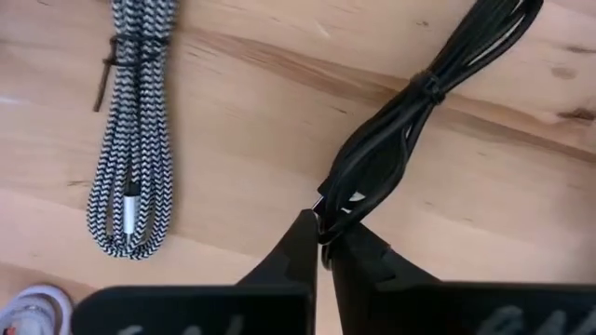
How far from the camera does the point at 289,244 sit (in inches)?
3.04

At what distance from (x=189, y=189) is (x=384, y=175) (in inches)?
3.39

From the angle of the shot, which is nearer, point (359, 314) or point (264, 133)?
point (359, 314)

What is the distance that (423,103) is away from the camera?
106 mm

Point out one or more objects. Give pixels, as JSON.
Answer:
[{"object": "grey braided cable", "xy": [130, 159]}]

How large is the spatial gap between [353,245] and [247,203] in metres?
0.073

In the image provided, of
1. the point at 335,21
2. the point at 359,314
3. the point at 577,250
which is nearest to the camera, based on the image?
the point at 359,314

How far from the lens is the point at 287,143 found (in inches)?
5.18

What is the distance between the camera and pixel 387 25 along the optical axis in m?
0.117

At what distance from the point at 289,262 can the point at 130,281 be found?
128 mm

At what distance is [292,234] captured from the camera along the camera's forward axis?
0.272 feet

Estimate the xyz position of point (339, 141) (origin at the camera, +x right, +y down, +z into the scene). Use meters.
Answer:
(0.019, -0.012, 0.130)

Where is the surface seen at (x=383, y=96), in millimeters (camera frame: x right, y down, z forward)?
(36, -30, 124)

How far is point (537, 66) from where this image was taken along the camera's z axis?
11.8 centimetres

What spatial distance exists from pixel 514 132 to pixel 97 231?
184 mm

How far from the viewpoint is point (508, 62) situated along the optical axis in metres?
0.118

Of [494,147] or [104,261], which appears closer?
[494,147]

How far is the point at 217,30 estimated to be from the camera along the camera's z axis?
0.120 m
